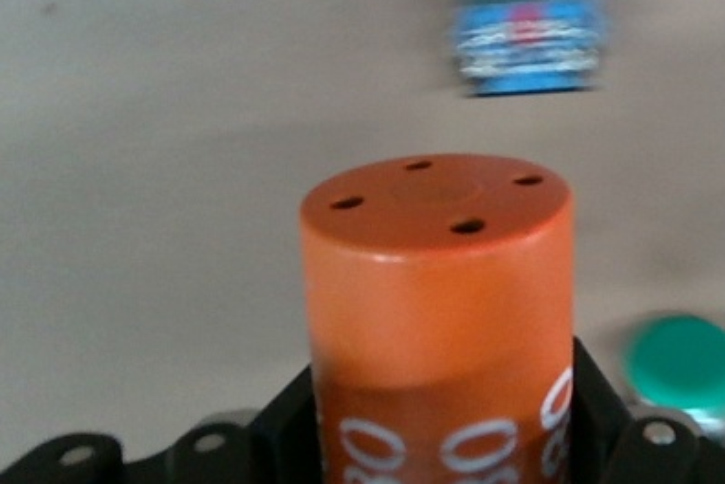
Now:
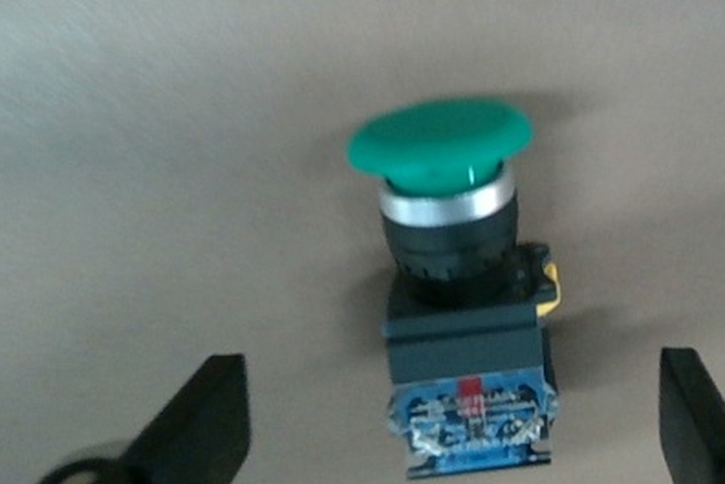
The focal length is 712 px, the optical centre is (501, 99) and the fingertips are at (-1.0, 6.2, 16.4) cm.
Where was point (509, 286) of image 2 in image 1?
out of view
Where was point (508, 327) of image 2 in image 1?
out of view
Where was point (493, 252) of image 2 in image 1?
out of view
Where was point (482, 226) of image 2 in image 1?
out of view
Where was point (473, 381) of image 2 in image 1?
[531, 7]
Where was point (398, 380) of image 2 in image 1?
[460, 3]
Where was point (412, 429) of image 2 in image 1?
[471, 51]
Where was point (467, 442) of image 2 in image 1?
[522, 66]
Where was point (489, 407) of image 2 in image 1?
[544, 34]
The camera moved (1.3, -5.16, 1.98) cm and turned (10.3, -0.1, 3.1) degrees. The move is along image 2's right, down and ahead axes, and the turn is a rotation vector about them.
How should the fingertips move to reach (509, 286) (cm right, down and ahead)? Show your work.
In image 1: out of view, so can't triangulate
Depth ≈ 15.4 cm
Right of the camera = (x - centre x) × depth / focal length = (509 - 501) × 15.4 / 712 = 0.2 cm
Down from the camera = (y - centre y) × depth / focal length = (286 - 99) × 15.4 / 712 = 4.0 cm
Offset = (right, down, depth) - fingertips = (0.2, 4.0, 15.4) - (-1.0, 6.2, 16.4) = (1.2, -2.2, -1.0) cm
Between the fingers? no
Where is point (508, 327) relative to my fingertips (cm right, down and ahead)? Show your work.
In image 1: out of view, so can't triangulate
Depth ≈ 15.0 cm
Right of the camera = (x - centre x) × depth / focal length = (508 - 501) × 15.0 / 712 = 0.1 cm
Down from the camera = (y - centre y) × depth / focal length = (327 - 99) × 15.0 / 712 = 4.8 cm
Offset = (right, down, depth) - fingertips = (0.1, 4.8, 15.0) - (-1.0, 6.2, 16.4) = (1.1, -1.4, -1.4) cm
Between the fingers? maybe
